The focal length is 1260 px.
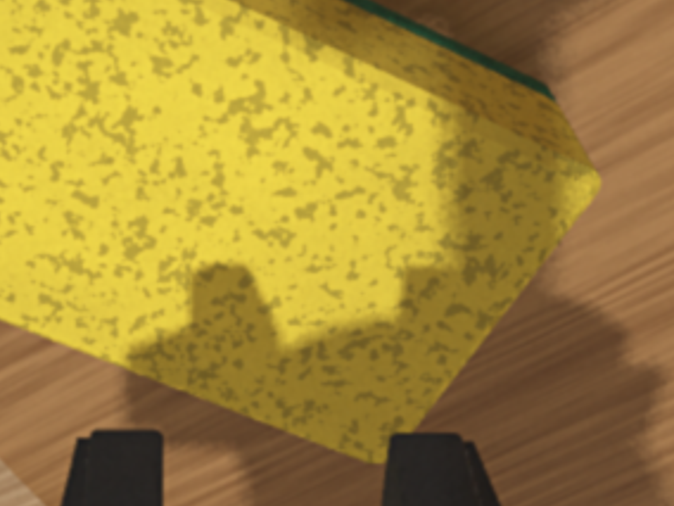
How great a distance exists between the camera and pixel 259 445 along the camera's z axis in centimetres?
27.2

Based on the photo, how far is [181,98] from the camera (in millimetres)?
186

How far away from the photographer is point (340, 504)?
0.283 m

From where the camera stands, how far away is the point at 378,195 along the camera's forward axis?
0.655 feet

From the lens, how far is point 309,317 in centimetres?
21.2
